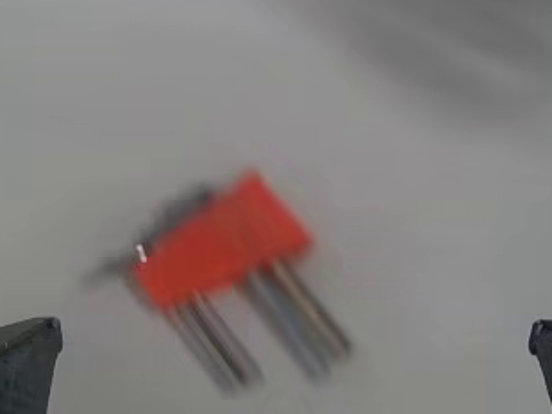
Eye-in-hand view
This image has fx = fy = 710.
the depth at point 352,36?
26.3 cm
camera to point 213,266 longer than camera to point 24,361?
yes
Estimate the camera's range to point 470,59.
26.6 cm
